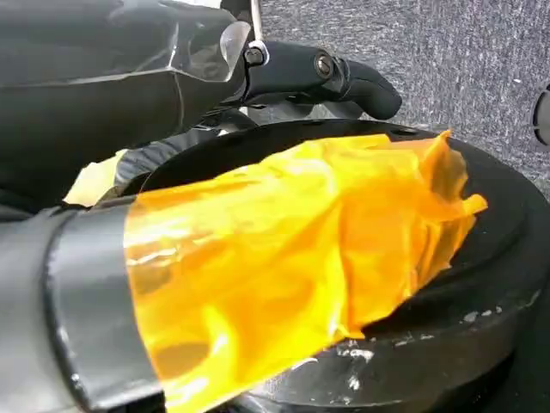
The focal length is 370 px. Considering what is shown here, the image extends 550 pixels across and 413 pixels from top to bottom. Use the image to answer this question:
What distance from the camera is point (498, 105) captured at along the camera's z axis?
39.4 centimetres

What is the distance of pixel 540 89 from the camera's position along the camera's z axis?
358 millimetres

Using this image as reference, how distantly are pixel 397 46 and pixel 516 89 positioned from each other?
0.150 m

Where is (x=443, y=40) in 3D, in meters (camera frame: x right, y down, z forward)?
(0.196, -0.195, 0.415)

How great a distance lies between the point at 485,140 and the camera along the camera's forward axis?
418mm

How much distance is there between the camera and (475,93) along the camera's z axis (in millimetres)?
409

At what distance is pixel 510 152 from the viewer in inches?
15.86

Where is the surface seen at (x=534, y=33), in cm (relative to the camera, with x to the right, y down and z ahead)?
(25.9, -17.3, 34.6)

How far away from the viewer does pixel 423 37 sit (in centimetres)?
42.8

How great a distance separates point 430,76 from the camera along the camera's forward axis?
17.23 inches

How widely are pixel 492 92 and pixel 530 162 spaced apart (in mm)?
89

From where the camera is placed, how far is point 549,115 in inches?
13.99

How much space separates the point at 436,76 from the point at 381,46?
8.3cm

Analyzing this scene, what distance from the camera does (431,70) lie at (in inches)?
17.11

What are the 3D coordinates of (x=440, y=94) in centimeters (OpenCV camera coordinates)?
(20.3, -13.8, 43.6)
